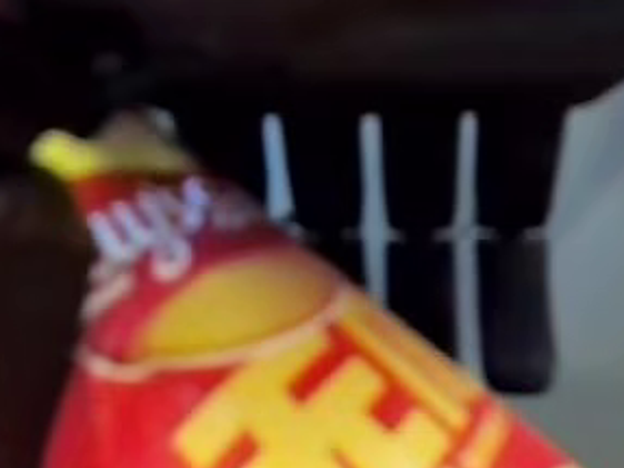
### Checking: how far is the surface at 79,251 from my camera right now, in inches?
It's 2.9 inches away.

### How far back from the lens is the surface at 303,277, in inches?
I'd say 3.5 inches.

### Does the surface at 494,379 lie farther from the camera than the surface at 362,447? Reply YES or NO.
YES

